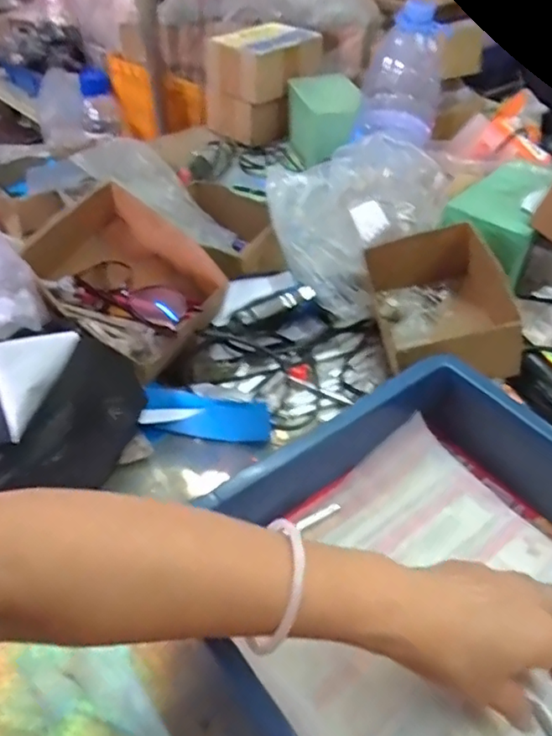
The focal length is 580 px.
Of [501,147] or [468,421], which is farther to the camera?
[501,147]

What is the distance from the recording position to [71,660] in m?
0.380

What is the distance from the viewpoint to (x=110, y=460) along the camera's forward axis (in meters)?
0.460

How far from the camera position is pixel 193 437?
0.508 metres

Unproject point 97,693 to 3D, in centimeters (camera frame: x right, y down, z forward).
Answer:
(-11.3, 20.7, 37.0)

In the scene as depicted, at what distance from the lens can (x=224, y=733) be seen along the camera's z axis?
0.359 metres

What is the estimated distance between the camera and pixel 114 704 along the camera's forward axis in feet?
1.202

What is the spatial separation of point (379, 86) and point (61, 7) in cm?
161.9

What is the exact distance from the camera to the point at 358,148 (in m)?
0.670

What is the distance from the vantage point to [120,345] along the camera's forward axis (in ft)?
1.750

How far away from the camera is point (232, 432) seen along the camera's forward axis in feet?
1.659

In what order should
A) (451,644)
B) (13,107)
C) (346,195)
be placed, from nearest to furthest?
(451,644), (346,195), (13,107)

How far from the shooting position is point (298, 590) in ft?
0.889

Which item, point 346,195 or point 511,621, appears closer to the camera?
point 511,621

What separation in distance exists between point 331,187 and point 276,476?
0.385 m

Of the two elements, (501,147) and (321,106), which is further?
(321,106)

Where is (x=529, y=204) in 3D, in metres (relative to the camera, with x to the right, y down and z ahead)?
(0.261, -0.168, 0.597)

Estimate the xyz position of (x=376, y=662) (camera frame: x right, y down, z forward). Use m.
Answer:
(0.065, 0.191, 0.376)

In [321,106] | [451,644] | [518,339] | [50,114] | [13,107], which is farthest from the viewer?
[13,107]

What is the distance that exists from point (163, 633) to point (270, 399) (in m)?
0.298

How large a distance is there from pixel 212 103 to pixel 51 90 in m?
0.652

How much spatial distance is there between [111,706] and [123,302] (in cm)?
31.3

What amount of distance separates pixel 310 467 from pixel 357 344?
7.72 inches
